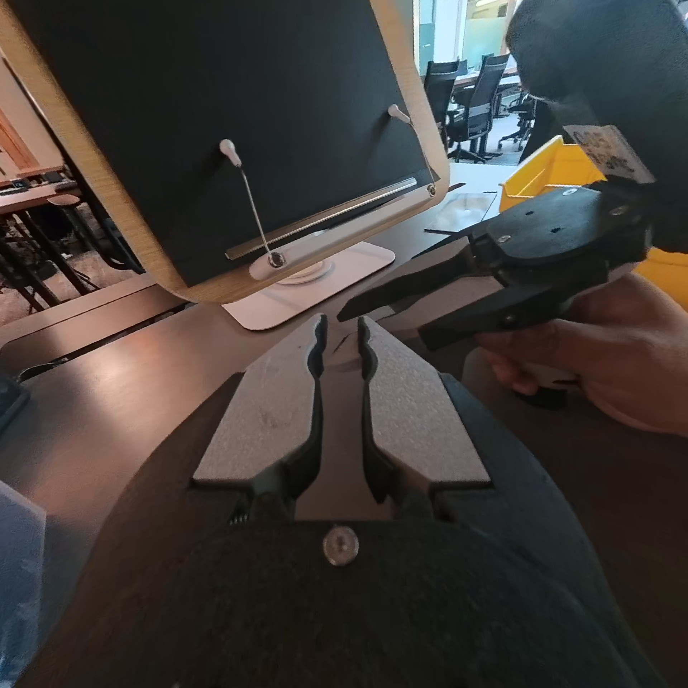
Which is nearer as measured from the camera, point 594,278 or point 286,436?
point 286,436

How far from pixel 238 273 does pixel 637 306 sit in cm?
23.8

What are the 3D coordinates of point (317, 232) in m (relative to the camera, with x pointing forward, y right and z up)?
(0.235, -0.021, 0.091)

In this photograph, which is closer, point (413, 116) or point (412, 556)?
point (412, 556)

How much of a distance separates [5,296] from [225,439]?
372.5cm

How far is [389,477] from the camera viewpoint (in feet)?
0.23

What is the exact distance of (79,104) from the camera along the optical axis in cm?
17.4

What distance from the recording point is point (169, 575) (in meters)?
0.05

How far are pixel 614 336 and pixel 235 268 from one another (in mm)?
229

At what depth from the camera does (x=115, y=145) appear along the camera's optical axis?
0.18m

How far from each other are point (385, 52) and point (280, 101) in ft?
0.48

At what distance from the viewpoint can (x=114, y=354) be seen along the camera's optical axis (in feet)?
1.02

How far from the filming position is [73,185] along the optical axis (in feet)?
5.08

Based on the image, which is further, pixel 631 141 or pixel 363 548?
pixel 631 141

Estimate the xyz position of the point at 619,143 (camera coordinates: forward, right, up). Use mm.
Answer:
(105, 100, 73)

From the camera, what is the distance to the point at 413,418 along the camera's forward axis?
7.9 centimetres

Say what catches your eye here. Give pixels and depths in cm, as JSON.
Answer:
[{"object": "book stand", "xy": [223, 111], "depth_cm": 21.4}]

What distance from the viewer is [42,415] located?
25.6 centimetres
